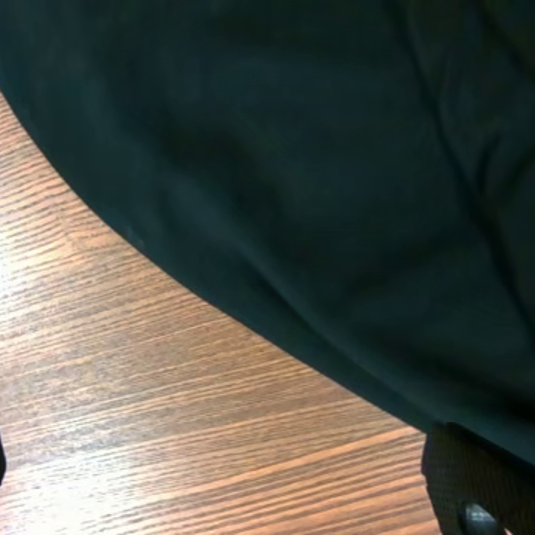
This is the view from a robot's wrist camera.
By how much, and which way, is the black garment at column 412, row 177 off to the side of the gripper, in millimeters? Right by 81 millimetres
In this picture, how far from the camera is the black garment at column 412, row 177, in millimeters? About 197 millimetres
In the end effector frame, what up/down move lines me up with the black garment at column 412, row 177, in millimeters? Up by 22 millimetres
